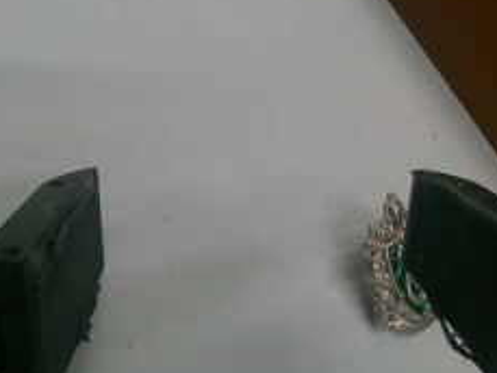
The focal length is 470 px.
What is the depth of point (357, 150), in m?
0.170
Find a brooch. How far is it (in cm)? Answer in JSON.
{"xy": [391, 276], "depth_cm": 13.2}
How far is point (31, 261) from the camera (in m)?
0.062
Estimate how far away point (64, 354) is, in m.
0.072
